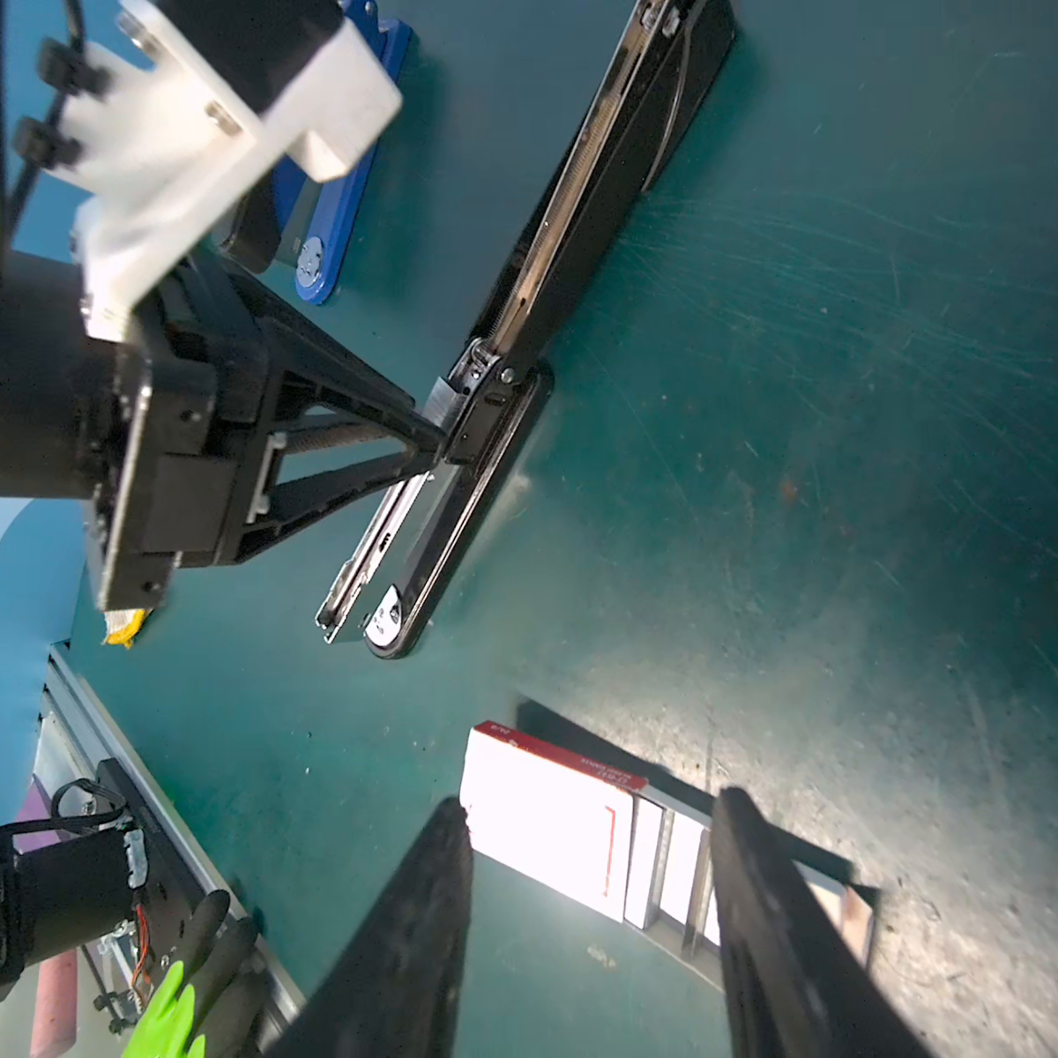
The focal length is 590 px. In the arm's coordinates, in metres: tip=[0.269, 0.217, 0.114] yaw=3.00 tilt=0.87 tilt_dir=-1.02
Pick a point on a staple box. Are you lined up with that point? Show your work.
Staple box: at (551, 823)
Going straight down, the gripper lands at: (781, 714)
Offset right in the picture ≈ -0.076 m
Offset up in the picture ≈ -0.039 m
Picture right, in the arm's axes = (cos(yaw), sin(yaw)) = (cos(3.00), sin(3.00)) = (-0.990, 0.141)
Picture up, in the arm's axes = (-sin(yaw), cos(yaw)) = (-0.141, -0.990)
Move = offset right × picture right + offset up × picture up = -0.076 × (-0.990, 0.141) + (-0.039) × (-0.141, -0.990) = (0.081, 0.028) m
Goal = tip + move = (0.269, 0.217) + (0.081, 0.028) = (0.350, 0.245) m
Length of the move = √(0.081² + 0.028²) = 0.086 m
Lined up (within 0.02 m)? 0.086 ≥ 0.02, so no
